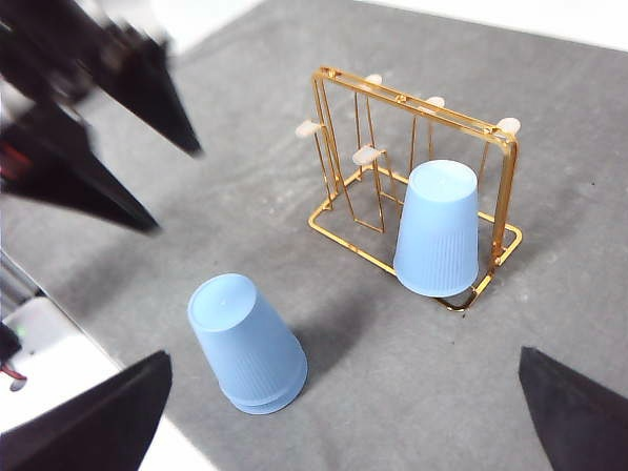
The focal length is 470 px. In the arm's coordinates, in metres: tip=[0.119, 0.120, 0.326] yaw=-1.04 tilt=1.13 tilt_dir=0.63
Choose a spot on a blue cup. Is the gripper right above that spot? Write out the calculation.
Blue cup: at (256, 357)
Going straight down, the gripper lands: below the image
Gap right in the image ≈ -0.118 m
Gap up in the image ≈ 0.138 m
Image right, in the arm's axes = (cos(yaw), sin(yaw)) = (cos(-1.04), sin(-1.04)) = (0.506, -0.862)
Image up, in the arm's axes = (-sin(yaw), cos(yaw)) = (0.862, 0.506)
Move = gap right * image right + gap up * image up = -0.118 * (0.506, -0.862) + 0.138 * (0.862, 0.506) = (0.059, 0.172) m
New position = tip + move = (0.119, 0.120) + (0.059, 0.172) = (0.178, 0.292) m
Distance to move = sqrt(0.059^2 + 0.172^2) = 0.182 m
Lined up (within 0.02 m)? 0.182 >= 0.02, so no
